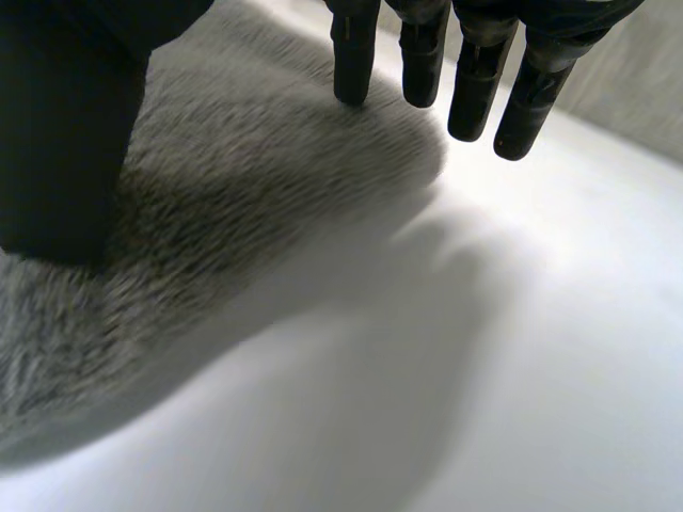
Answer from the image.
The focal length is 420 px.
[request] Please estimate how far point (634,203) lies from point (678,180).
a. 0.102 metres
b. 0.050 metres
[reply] a
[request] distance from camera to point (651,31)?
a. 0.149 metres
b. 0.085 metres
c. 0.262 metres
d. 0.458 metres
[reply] d
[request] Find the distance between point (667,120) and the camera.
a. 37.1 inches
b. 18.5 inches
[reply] b
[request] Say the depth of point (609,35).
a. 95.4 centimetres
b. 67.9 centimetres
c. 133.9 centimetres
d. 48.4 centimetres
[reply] d
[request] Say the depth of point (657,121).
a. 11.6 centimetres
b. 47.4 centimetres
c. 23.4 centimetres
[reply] b
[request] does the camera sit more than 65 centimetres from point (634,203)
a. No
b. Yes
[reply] a
